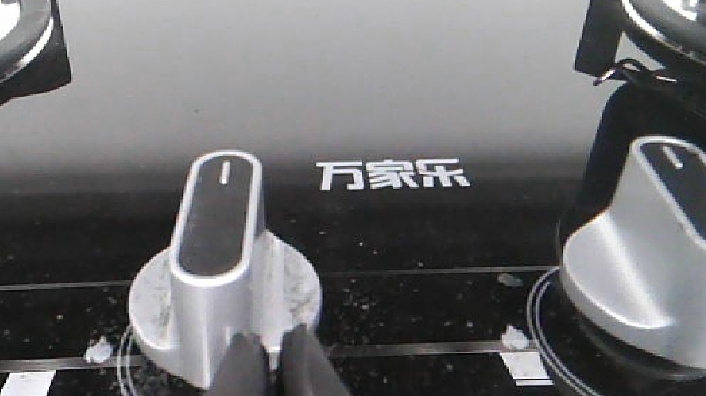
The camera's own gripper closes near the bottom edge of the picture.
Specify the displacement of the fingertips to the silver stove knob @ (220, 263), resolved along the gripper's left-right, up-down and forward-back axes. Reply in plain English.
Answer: Move the gripper 9 mm to the left, 12 mm up and 20 mm forward.
